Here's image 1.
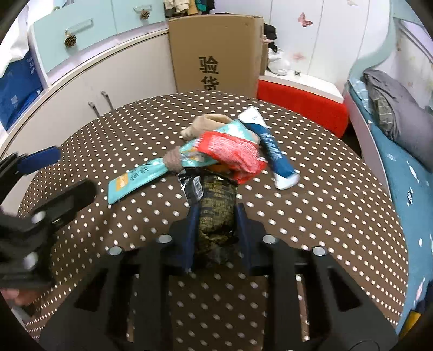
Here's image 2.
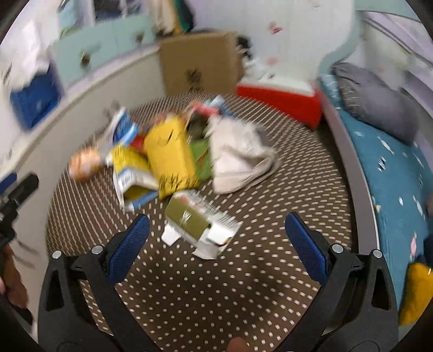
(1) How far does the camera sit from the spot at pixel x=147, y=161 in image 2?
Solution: roughly 25.7 centimeters
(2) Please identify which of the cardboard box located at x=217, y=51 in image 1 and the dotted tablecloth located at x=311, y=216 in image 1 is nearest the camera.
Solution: the dotted tablecloth
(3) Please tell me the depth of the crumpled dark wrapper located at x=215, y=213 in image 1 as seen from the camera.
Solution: roughly 10.7 centimeters
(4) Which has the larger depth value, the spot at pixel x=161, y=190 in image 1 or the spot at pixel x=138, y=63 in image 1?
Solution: the spot at pixel x=138, y=63 in image 1
